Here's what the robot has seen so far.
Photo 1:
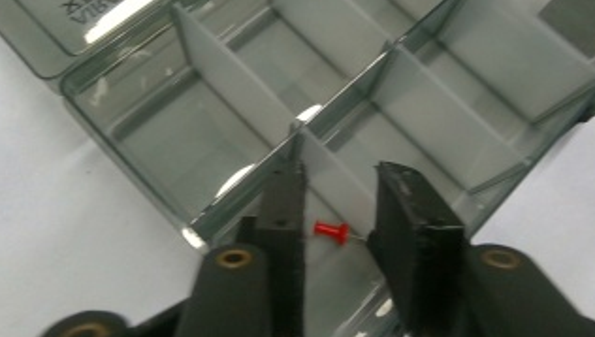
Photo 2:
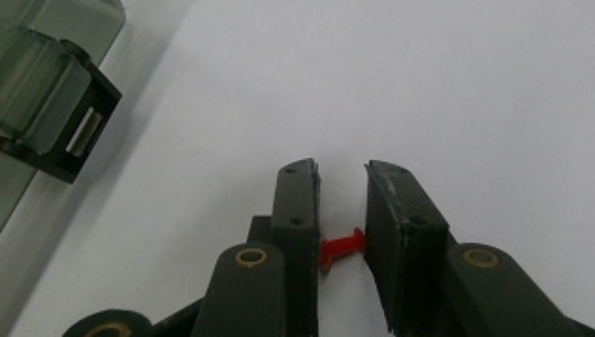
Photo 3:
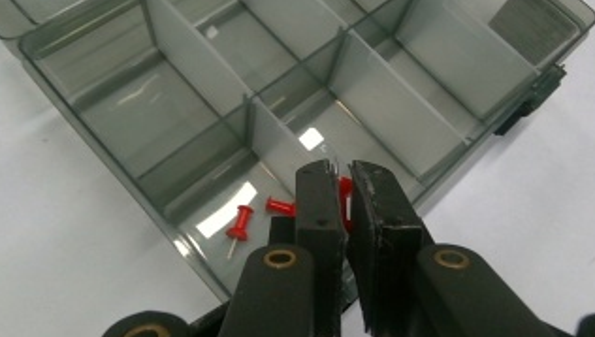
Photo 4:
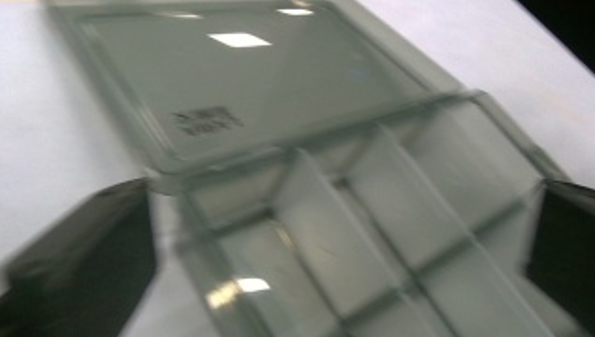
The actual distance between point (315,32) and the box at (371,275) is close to 19.2 cm.
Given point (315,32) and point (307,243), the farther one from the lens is point (315,32).
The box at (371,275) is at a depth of 14.4 cm.
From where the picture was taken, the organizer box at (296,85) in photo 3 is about 16.5 cm away.
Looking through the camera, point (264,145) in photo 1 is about 17.5 cm away.
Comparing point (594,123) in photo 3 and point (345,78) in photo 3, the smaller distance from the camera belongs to point (345,78) in photo 3.
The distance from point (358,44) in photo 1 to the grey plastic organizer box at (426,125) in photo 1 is 4.2 cm.
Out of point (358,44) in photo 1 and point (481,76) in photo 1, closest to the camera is point (358,44) in photo 1.
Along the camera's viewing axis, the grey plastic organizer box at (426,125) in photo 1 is 16.7 cm out.
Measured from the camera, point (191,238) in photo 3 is 16.2 cm away.
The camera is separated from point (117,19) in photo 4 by 22.0 cm.
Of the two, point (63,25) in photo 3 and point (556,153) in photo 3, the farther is point (556,153) in photo 3.
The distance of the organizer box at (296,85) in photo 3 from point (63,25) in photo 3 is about 9.5 cm.
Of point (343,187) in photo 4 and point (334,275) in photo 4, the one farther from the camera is point (343,187) in photo 4.
